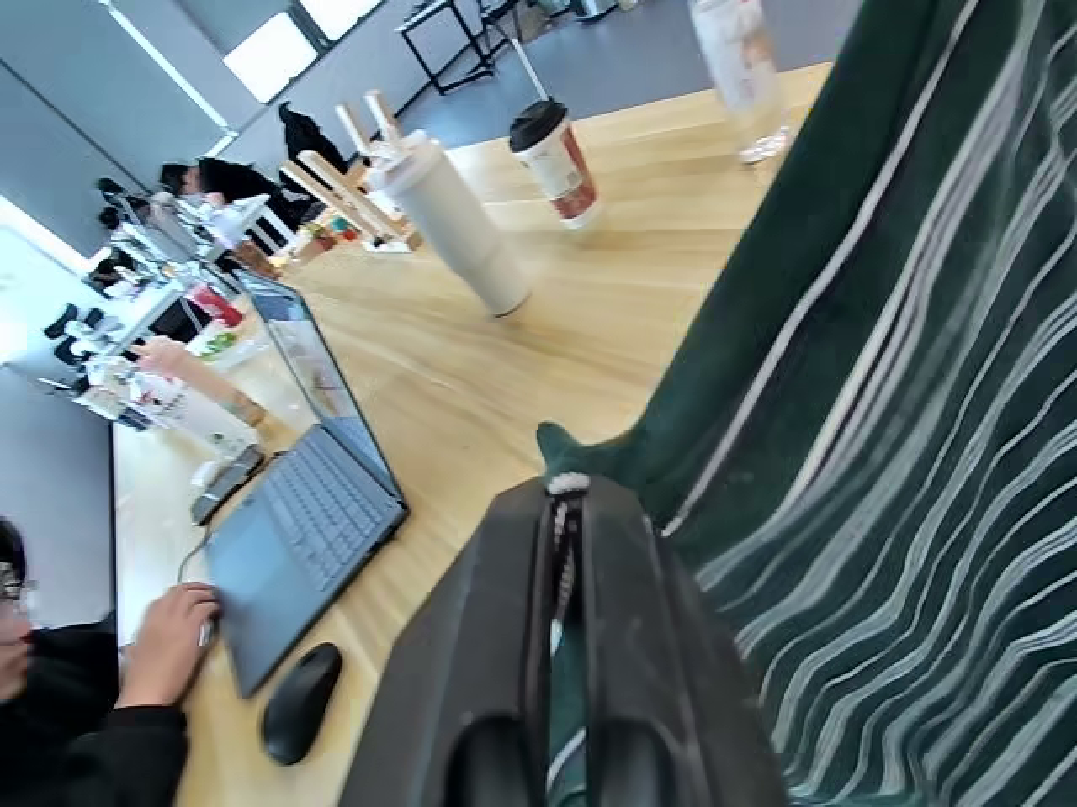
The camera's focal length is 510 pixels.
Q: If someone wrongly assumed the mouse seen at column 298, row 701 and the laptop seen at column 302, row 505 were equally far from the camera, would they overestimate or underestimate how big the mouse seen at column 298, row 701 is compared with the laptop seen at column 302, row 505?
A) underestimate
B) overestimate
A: B
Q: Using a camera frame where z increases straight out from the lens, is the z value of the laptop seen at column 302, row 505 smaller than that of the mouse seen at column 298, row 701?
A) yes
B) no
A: B
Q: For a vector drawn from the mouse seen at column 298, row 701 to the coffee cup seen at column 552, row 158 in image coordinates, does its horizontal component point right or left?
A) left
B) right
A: B
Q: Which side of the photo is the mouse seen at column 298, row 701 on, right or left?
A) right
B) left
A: B
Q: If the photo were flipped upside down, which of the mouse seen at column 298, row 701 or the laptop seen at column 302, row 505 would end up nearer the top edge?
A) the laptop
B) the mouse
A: B
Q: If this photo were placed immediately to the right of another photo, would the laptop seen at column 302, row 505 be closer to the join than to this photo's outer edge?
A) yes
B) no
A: A
